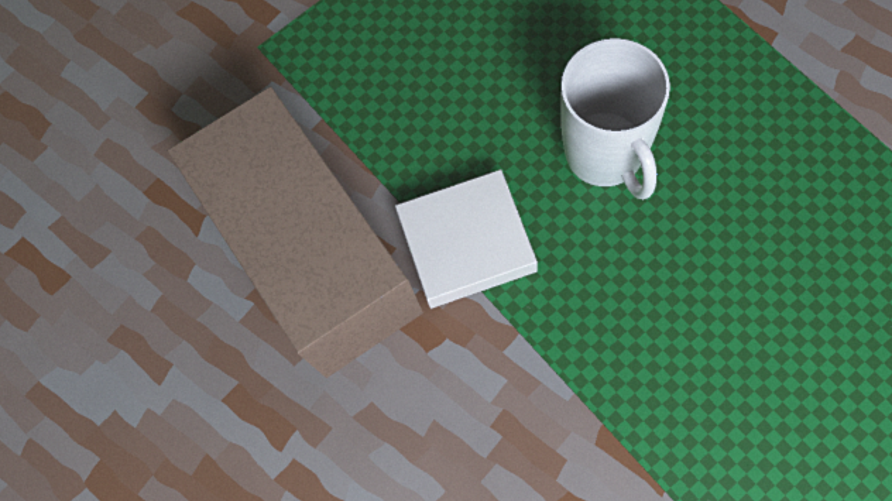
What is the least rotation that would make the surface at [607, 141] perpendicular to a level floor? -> 0 degrees
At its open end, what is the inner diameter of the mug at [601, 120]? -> 0.073 m
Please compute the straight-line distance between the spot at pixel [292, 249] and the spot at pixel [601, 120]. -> 0.279 m
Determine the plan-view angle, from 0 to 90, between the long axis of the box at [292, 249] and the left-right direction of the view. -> 56 degrees
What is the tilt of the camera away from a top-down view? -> 21 degrees
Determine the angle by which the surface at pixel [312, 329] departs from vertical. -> 90 degrees
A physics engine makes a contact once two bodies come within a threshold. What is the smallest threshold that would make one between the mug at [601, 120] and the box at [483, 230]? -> 0.053 m
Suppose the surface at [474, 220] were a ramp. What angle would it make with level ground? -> 0 degrees
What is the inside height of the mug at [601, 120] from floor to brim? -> 0.096 m
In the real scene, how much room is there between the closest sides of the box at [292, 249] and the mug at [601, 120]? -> 0.162 m
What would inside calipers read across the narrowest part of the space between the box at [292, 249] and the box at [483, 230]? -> 0.007 m
